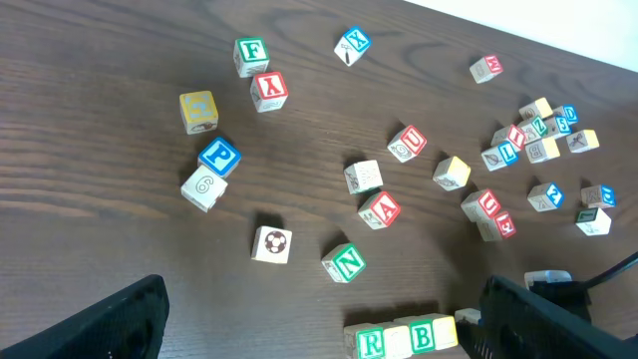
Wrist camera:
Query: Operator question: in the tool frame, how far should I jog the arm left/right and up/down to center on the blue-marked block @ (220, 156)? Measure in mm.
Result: Left by 95 millimeters / down by 43 millimeters
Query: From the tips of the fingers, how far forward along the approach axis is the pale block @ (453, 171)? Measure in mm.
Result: 300 millimeters
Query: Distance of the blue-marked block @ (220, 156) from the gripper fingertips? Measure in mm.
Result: 238 millimeters
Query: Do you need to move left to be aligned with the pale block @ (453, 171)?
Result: No
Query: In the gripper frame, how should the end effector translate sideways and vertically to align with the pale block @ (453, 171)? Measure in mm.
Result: Right by 166 millimeters / down by 97 millimeters
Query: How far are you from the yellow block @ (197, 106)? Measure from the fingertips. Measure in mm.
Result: 268 millimeters
